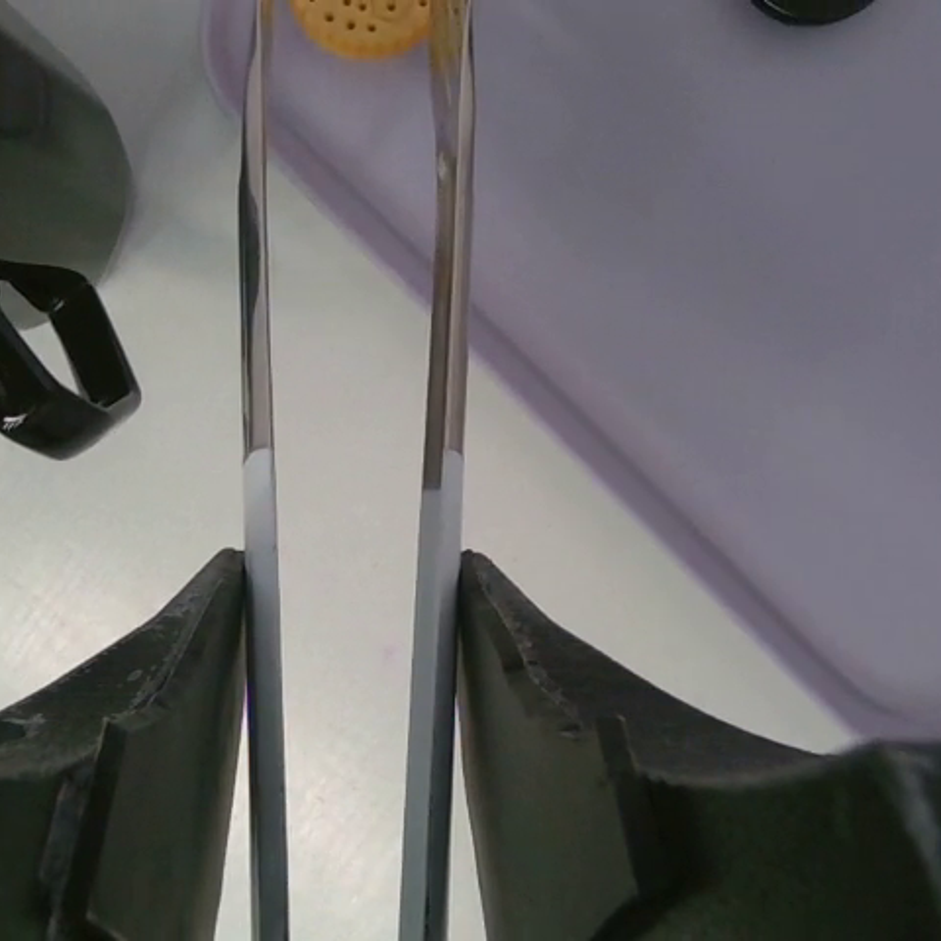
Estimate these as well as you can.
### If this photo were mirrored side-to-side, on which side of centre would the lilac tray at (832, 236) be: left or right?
left

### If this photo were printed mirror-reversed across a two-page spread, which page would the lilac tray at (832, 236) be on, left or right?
left

